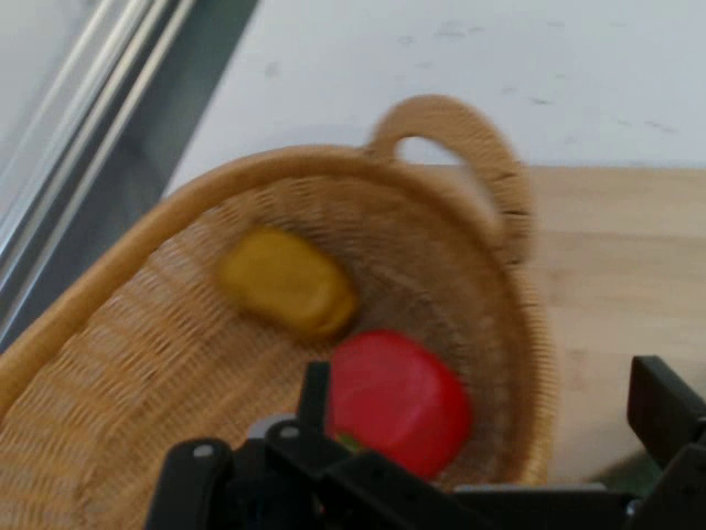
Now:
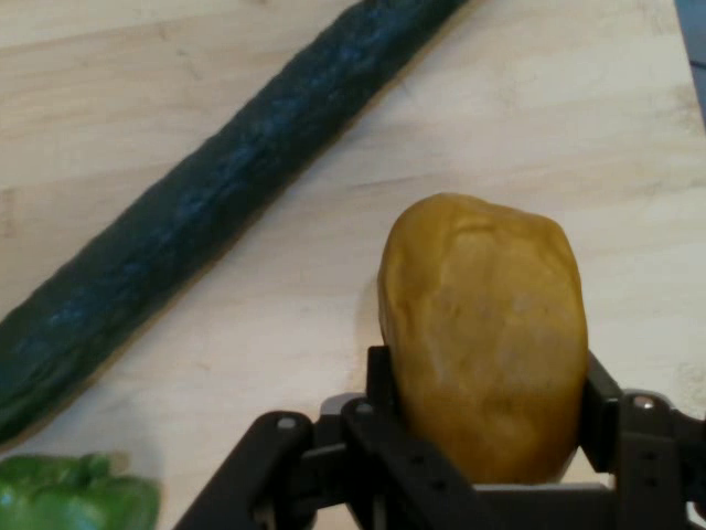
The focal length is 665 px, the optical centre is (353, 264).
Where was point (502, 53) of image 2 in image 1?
out of view
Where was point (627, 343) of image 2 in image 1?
out of view
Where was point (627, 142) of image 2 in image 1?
out of view
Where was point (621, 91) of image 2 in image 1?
out of view
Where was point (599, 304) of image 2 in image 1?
out of view
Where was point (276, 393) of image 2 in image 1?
out of view
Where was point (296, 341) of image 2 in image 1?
out of view
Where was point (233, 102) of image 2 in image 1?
out of view
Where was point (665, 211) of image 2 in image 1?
out of view
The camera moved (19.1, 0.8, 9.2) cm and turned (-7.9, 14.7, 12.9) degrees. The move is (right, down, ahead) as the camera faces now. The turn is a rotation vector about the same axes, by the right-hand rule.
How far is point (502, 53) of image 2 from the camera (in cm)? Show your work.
In image 1: out of view, so can't triangulate
Estimated depth ≈ 30.7 cm
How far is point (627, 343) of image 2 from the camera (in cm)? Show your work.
In image 1: out of view, so can't triangulate
Estimated depth ≈ 27.3 cm
